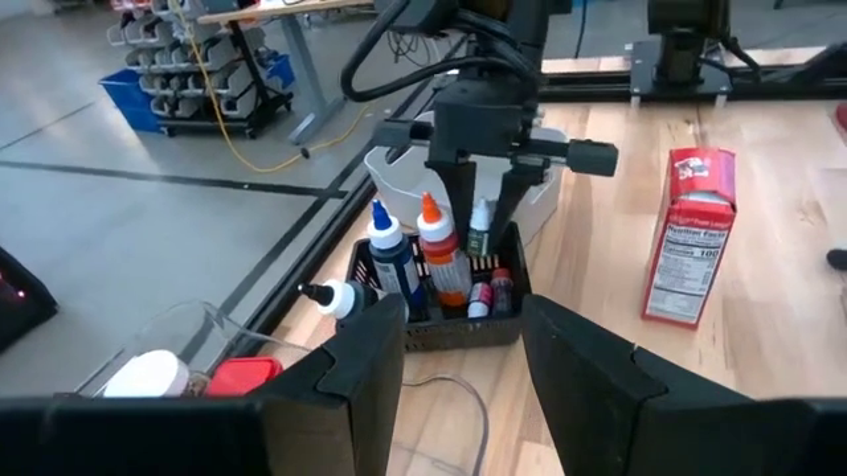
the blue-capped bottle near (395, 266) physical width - 3.3 cm
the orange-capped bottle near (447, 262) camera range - 35.8 cm
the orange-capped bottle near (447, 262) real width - 3.0 cm
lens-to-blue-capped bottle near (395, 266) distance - 36.0 cm
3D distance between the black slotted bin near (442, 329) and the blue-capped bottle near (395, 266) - 6.6 cm
